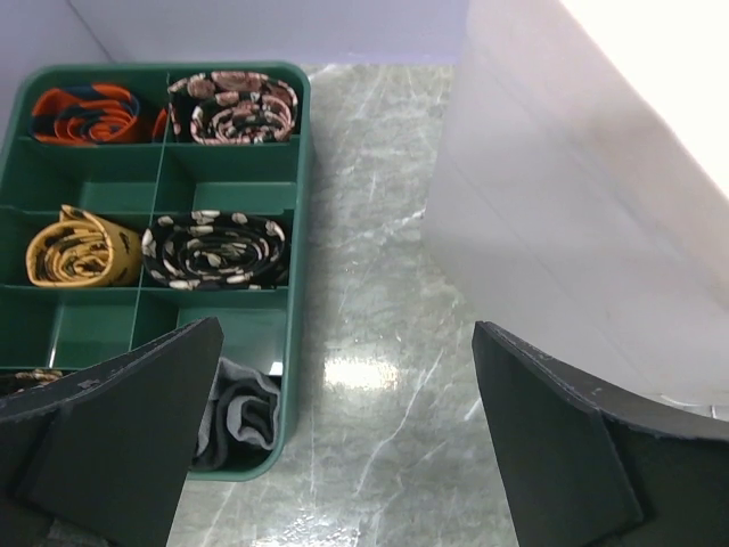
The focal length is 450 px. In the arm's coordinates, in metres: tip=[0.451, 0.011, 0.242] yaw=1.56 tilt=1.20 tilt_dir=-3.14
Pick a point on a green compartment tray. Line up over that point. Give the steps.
Green compartment tray: pixel (64, 329)
Where the gripper would land: (365, 384)
Gap right in the image ≈ -0.262 m
Gap up in the image ≈ 0.042 m
Image right, in the arm's axes = (cos(yaw), sin(yaw)) = (cos(1.56), sin(1.56)) = (0.011, 1.000)
Image up, in the arm's axes = (-sin(yaw), cos(yaw)) = (-1.000, 0.011)
Move = gap right · image right + gap up · image up = -0.262 · (0.011, 1.000) + 0.042 · (-1.000, 0.011) = (-0.045, -0.262) m
Target = tip + move = (0.451, 0.011) + (-0.045, -0.262) = (0.406, -0.251) m
Length of the move = √((-0.045)² + (-0.262)²) = 0.266 m
Already lined up (within 0.02 m)? 0.266 ≥ 0.02, so no
